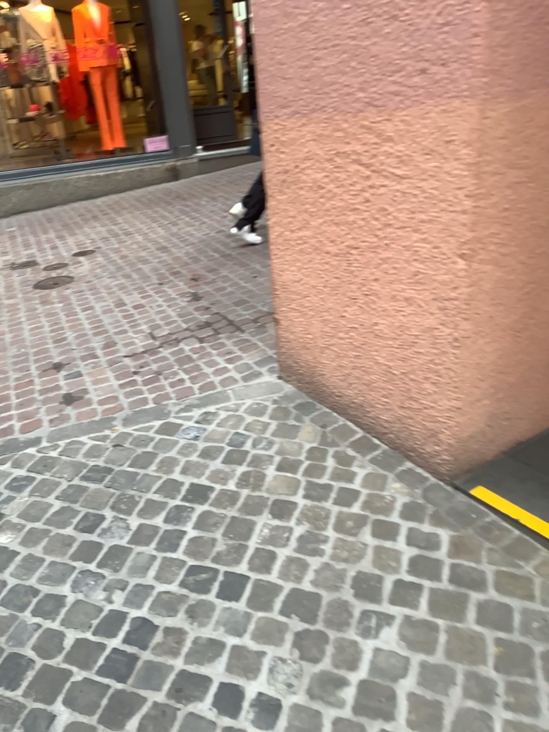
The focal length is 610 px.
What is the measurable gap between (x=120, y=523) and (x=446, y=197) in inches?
56.2

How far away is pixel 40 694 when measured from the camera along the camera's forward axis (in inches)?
59.3

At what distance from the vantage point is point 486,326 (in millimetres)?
1815

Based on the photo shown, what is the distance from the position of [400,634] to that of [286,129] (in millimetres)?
1649

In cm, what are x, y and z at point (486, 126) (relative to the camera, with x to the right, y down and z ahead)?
(55, -60, 156)

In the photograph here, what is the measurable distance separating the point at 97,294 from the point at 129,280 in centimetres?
28

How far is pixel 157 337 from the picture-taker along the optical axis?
3.28m

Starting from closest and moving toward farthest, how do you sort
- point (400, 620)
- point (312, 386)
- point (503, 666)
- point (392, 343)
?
1. point (503, 666)
2. point (400, 620)
3. point (392, 343)
4. point (312, 386)

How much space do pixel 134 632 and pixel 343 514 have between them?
71 centimetres

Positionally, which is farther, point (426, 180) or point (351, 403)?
point (351, 403)

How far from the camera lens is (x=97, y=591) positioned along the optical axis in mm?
1761

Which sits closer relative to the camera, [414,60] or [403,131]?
[414,60]

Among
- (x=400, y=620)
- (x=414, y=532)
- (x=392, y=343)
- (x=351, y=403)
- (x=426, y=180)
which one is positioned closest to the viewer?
(x=400, y=620)

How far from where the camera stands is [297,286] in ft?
7.75

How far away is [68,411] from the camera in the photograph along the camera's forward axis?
2648 millimetres

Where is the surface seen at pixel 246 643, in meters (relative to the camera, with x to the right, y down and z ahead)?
(-0.07, 0.74, 1.57)

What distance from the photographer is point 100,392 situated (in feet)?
9.12

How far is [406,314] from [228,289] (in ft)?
6.85

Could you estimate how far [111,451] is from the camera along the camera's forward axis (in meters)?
2.35

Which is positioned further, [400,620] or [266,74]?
[266,74]

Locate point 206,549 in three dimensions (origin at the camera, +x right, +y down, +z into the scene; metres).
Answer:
(-0.21, 0.59, 1.86)

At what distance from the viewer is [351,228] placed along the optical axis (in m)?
2.01

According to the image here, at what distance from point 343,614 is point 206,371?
1451 mm
